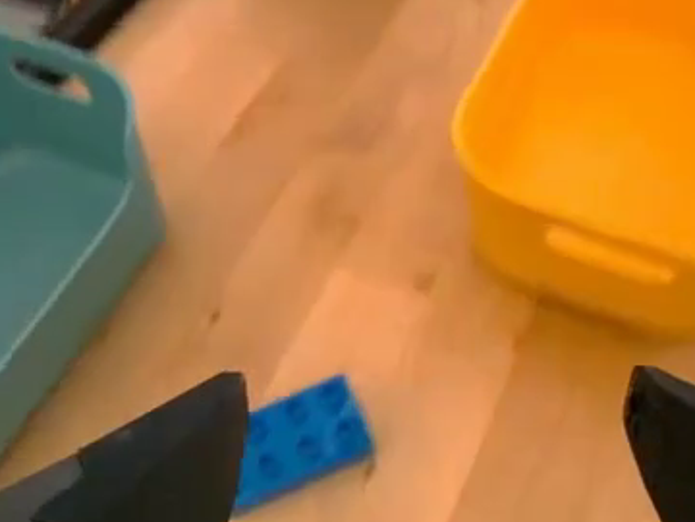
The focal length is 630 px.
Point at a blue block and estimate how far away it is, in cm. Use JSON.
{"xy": [311, 437], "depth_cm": 24.8}
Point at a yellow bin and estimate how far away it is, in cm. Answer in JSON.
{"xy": [645, 115], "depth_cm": 32.6}
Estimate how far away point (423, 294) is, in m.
0.29
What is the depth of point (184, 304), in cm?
29.4
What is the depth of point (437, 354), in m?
0.28
